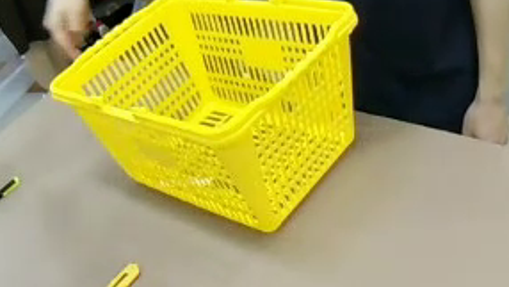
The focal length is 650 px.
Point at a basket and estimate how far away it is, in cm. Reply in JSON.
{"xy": [214, 95], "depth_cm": 99.6}
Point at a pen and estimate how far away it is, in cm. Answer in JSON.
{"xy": [13, 184], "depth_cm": 104.0}
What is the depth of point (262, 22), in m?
0.838
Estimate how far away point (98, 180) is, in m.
0.968
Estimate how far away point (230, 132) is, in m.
0.617
